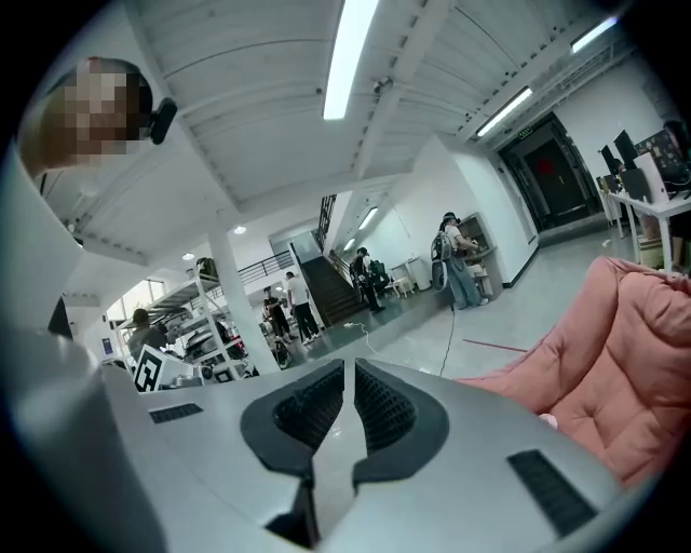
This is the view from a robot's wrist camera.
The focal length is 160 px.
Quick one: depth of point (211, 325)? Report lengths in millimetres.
~1630 mm
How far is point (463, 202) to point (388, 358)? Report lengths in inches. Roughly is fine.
~116 in
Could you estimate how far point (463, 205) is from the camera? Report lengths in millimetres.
~2442 mm
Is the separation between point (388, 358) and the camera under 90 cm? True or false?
false
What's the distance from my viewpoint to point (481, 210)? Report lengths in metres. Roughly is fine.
~2.19 m
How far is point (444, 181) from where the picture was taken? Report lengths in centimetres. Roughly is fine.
~259 cm
